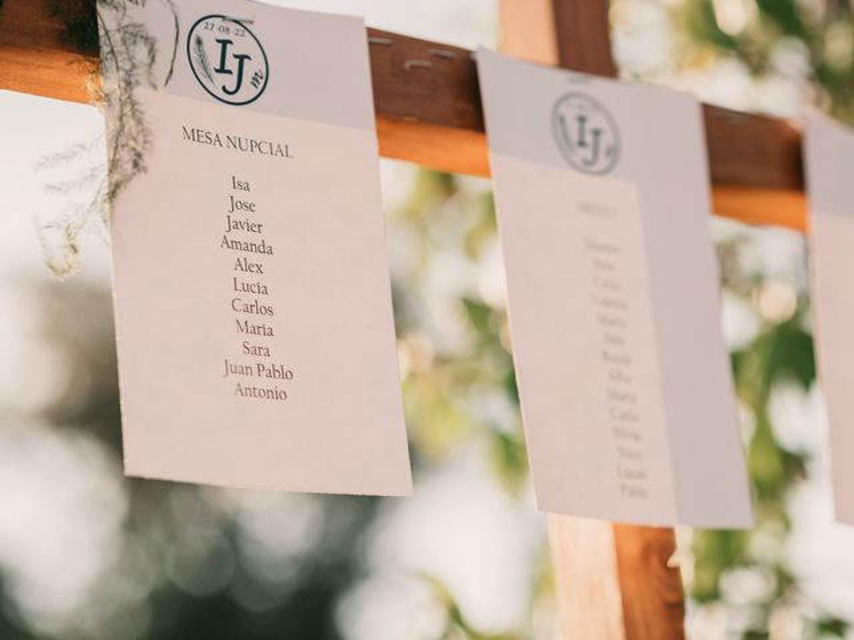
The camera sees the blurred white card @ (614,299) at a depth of 34.3 inches.
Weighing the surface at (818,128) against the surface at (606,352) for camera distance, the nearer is the surface at (606,352).
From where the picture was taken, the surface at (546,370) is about 33.0 inches away.
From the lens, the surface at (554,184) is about 34.4 inches away.
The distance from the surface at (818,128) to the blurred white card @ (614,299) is 6.6 inches.
